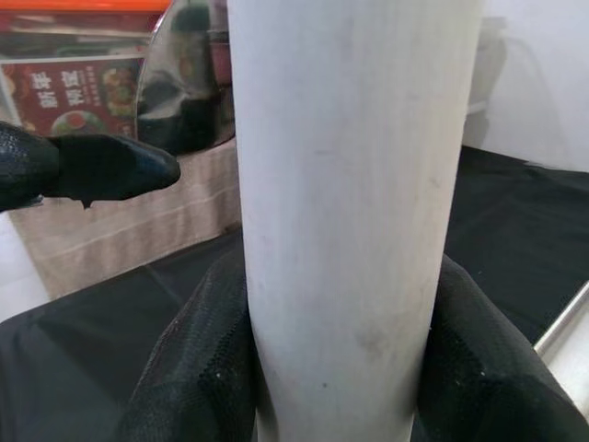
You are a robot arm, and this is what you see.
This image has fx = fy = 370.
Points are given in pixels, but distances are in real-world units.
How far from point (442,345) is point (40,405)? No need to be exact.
Around 30cm, point to point.
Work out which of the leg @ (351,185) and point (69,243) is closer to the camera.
The leg @ (351,185), by the look of it.
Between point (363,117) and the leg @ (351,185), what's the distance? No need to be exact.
It's about 1cm.
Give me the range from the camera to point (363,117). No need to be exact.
I'd say 5cm.
